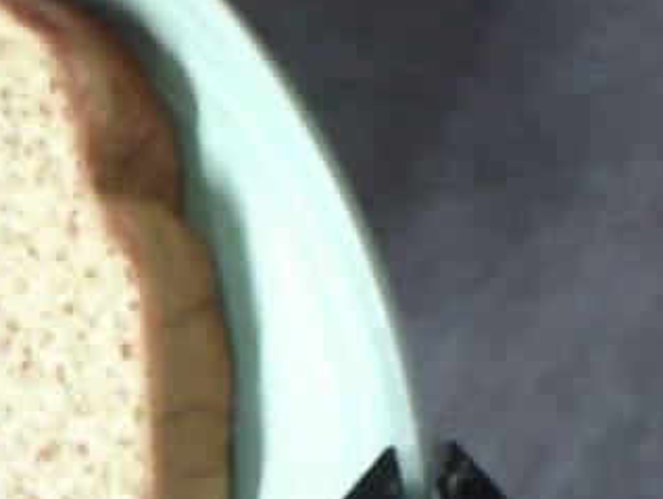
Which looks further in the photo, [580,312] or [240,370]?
[580,312]

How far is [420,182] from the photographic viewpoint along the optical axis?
0.722 ft

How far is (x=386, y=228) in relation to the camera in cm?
22.4

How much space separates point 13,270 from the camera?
0.522 ft

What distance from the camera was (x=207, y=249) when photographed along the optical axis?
0.160 meters

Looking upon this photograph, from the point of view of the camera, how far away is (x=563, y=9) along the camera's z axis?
0.677 feet

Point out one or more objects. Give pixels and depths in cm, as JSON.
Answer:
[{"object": "plate", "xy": [313, 276], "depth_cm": 14.8}]

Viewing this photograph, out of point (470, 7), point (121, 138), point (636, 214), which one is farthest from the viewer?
point (470, 7)

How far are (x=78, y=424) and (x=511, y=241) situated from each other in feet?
0.331

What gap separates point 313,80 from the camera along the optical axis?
0.237 m

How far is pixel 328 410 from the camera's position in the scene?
15.0cm

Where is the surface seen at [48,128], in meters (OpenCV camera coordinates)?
(-0.043, -0.019, 0.152)

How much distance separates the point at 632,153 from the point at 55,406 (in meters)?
0.125

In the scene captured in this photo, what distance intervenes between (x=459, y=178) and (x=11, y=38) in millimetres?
102

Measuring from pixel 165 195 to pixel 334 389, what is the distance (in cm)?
4.3

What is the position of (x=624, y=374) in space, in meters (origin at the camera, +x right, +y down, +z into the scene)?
(0.062, 0.027, 0.194)

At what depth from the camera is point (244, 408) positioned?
6.37 inches

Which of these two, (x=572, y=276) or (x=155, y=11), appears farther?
(x=572, y=276)
